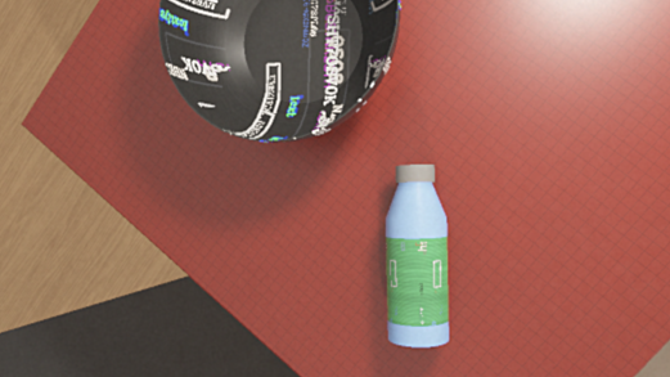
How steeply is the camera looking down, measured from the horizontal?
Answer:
roughly 77 deg
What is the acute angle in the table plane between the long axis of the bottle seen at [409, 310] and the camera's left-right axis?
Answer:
roughly 89 deg
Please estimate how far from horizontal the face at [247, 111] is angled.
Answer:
roughly 51 deg
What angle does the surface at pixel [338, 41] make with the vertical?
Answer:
roughly 90 deg
